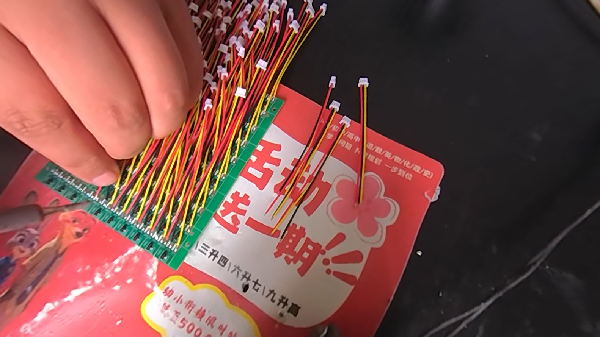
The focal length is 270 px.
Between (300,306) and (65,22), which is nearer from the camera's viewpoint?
(65,22)

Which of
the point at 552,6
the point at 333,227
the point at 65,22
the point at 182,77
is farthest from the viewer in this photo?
the point at 552,6

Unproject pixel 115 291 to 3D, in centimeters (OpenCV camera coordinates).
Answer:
(-8.7, 5.8, 12.7)

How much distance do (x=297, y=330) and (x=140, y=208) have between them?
0.095 m

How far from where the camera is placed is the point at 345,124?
147 mm

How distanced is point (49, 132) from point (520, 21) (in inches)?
10.84

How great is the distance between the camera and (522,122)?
228 mm

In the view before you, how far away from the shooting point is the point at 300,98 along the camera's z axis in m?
0.153

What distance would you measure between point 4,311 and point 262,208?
124 millimetres

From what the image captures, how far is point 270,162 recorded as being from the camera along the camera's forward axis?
144mm

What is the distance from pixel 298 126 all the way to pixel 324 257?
7.0 cm

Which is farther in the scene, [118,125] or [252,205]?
[252,205]

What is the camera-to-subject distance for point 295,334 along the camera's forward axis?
11.9cm

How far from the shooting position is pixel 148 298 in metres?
0.127

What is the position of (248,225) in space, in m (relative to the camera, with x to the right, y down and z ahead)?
(-0.026, 0.028, 0.136)

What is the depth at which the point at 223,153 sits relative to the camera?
14.0 centimetres

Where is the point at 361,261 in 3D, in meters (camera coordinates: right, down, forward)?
(0.028, 0.043, 0.123)

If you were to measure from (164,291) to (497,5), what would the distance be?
27.0 centimetres

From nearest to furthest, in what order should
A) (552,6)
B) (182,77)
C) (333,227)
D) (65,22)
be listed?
(65,22) → (182,77) → (333,227) → (552,6)

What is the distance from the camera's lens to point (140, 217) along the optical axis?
13.3 centimetres

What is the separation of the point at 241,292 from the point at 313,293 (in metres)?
0.034

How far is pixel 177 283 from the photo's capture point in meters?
0.129
